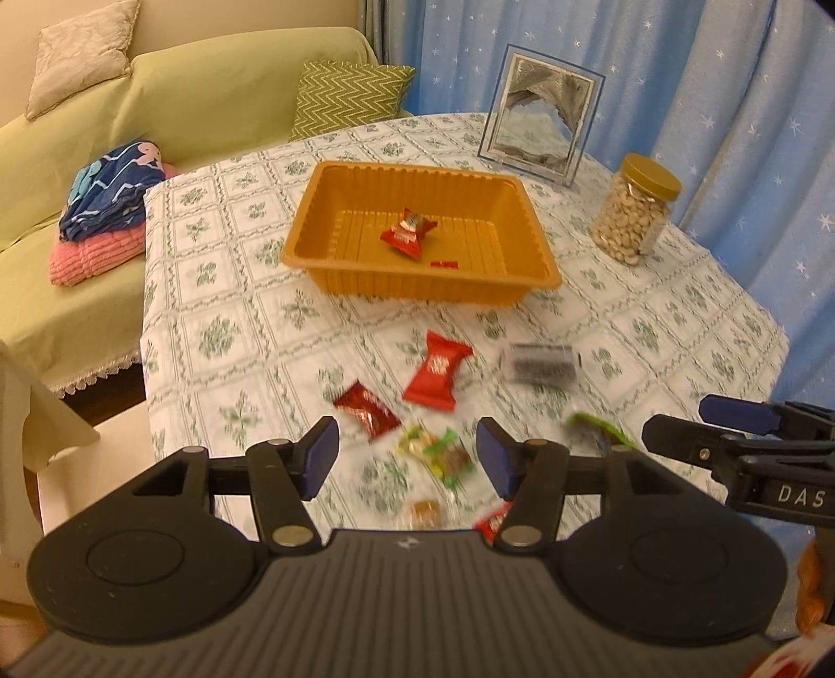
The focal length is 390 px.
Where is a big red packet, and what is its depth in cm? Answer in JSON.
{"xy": [437, 369], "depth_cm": 32.9}
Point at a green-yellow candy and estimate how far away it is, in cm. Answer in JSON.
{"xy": [439, 455], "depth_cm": 28.5}
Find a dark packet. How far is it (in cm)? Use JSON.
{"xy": [540, 364], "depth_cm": 34.9}
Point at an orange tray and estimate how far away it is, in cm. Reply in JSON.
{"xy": [334, 230], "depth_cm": 47.6}
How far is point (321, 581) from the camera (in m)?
0.049
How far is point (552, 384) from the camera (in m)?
0.354
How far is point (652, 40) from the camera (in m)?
0.510
